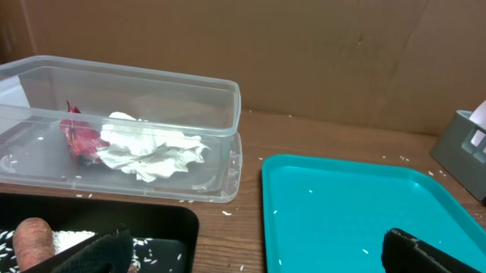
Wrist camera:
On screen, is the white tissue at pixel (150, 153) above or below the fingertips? Above.
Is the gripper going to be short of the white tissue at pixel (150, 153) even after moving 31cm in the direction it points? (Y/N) N.
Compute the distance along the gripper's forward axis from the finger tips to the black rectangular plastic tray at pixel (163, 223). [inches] 5.3in.
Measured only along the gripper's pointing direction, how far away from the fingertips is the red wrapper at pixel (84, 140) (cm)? 20.6cm.
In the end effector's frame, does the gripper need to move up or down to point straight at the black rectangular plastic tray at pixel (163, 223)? Down.
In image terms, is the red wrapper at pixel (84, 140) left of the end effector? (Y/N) Y.
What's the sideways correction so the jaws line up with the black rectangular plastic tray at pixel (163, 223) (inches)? 3.8in left.
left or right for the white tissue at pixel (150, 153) Left.
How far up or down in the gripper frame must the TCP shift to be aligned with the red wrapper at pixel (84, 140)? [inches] 2.2in down.
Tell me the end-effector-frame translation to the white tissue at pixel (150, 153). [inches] 5.1in left / 2.9in down / 8.3in forward.
